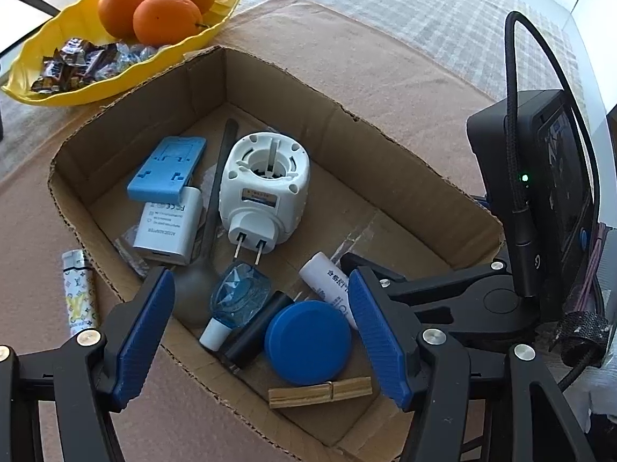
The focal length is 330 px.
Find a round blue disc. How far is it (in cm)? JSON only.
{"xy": [308, 338], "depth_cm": 16.5}
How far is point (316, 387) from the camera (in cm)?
15.7
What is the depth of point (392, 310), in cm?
8.7
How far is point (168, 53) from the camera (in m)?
0.262
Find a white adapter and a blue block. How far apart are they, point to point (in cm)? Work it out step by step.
White adapter: at (275, 198), depth: about 18.3 cm
Blue block: at (161, 178), depth: about 20.7 cm
Offset across the image: about 7.3 cm
Depth offset = 20.7 - 18.3 = 2.4 cm
Distance = sqrt(offset across the image^2 + depth offset^2) = sqrt(7.3^2 + 2.4^2) = 7.7 cm
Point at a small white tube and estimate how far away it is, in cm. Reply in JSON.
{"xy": [320, 273], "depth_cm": 18.7}
